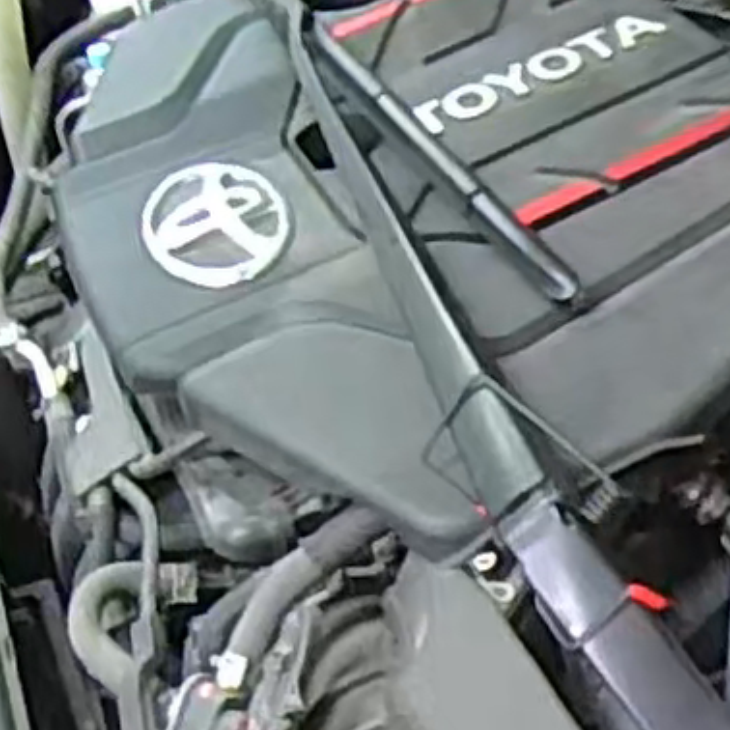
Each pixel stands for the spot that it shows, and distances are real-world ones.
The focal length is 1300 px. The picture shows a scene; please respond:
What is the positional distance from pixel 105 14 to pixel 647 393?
68.9cm

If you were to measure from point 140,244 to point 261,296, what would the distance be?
0.083m

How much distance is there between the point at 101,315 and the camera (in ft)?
2.162

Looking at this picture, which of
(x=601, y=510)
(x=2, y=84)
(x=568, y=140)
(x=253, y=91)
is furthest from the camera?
(x=2, y=84)

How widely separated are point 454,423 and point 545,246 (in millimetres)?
108

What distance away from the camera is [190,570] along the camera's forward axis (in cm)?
65.3

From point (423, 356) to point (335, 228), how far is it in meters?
0.150

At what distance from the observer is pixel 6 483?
0.977 metres

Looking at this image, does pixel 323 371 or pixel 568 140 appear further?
pixel 568 140

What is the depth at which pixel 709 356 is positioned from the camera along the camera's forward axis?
545 mm

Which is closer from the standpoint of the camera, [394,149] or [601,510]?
[601,510]

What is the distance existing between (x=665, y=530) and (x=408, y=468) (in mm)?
167

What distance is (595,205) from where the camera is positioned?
2.040 ft

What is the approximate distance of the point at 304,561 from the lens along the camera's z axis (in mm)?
552

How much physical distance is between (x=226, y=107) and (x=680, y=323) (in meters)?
0.316

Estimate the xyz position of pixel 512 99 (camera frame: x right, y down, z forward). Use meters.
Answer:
(0.080, -0.144, 0.713)

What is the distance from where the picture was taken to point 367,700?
54.7 cm

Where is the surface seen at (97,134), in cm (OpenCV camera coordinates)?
(-15.5, -13.3, 75.4)

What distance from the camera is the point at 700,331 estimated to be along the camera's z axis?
21.91 inches

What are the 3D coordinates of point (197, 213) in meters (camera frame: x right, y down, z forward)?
(-0.089, -0.081, 0.693)

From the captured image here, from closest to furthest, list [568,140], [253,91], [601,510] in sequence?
[601,510], [568,140], [253,91]

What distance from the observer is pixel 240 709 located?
536 mm

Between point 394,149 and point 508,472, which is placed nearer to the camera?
point 508,472
